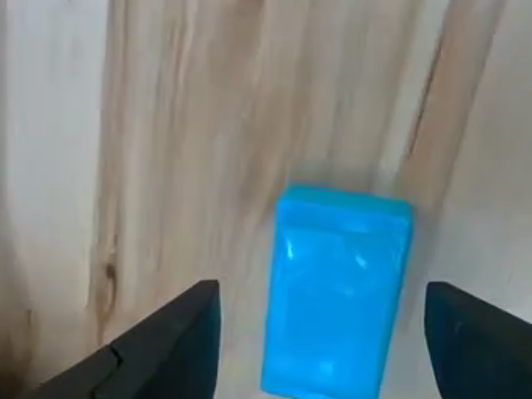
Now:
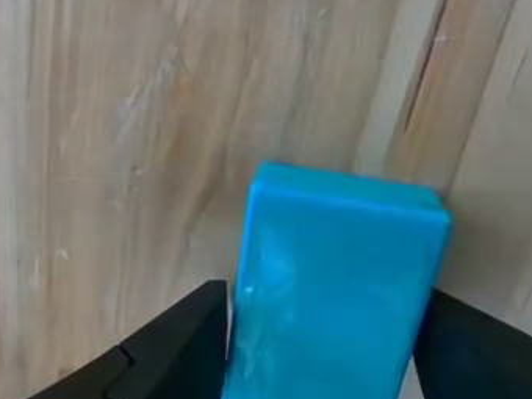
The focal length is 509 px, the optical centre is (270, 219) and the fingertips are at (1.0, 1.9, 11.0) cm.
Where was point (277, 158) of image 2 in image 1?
[319, 181]
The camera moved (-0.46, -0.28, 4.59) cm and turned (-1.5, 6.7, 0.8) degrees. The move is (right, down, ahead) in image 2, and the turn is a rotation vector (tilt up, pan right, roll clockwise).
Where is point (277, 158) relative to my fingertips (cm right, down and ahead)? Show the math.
In image 1: (319, 181)
Lens distortion: small
Without the rotation = (319, 181) rotated by (1.5, -6.7, -0.8) degrees = (259, 167)
Shift in x = 259 - 277 = -18 px
Pixels from centre = 259 - 270 = -11 px
Depth = (focal length · move right - pixels from centre · move ahead) / shift = (509 · (-0.46) - (-11) · 4.59) / (-18) = (-234.14 - (-50.49)) / (-18) = -183.65 / (-18) = 10.2 cm
Right of the camera = (x - centre x) · depth / focal length = (277 - 270) · 10.2 / 509 = 0.1 cm
Down from the camera = (y - centre y) · depth / focal length = (158 - 219) · 10.2 / 509 = -1.2 cm
Offset = (right, down, depth) - fingertips = (0.1, -1.2, 10.2) - (1.0, 1.9, 11.0) = (-0.9, -3.1, -0.8) cm
Would the fingertips close on that exact spot? no
